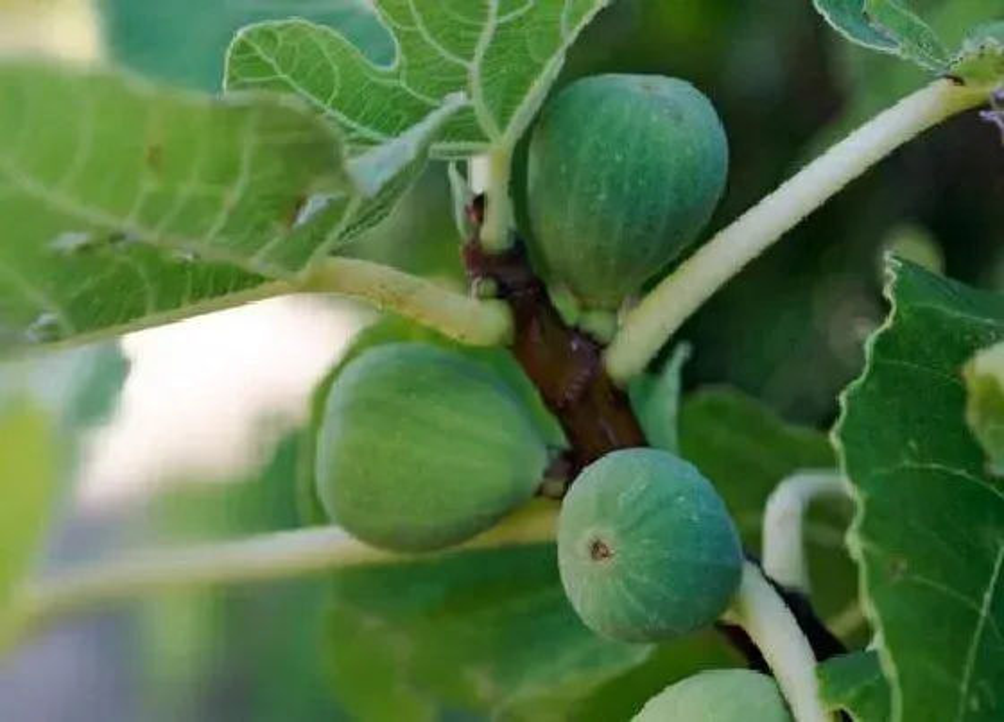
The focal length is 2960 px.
Prompt: To pick up the pale green stem @ (232, 567), how wide is it across?
Response: Around 8 mm

Prompt: How wide does the large green fig @ (621, 181) measure?
Response: Around 35 mm

Prompt: Tell me how wide the fig stem @ (777, 223) is.
Response: Around 6 mm

